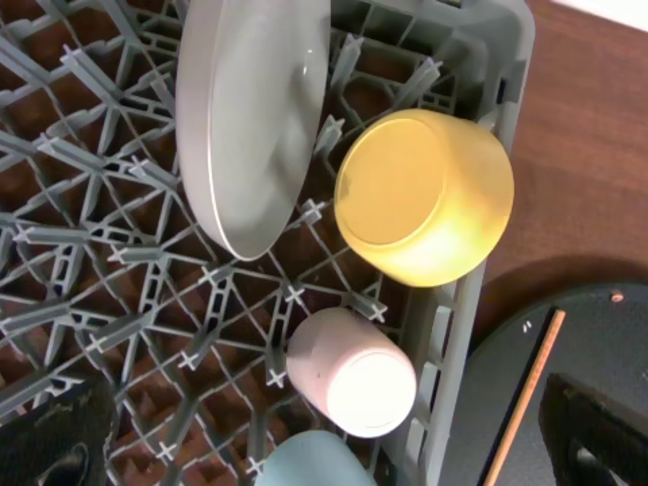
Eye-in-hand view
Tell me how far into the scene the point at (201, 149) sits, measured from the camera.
17 centimeters

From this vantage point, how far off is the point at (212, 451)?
34 centimeters

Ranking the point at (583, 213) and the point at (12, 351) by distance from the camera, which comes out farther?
the point at (583, 213)

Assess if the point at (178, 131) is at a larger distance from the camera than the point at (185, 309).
nope

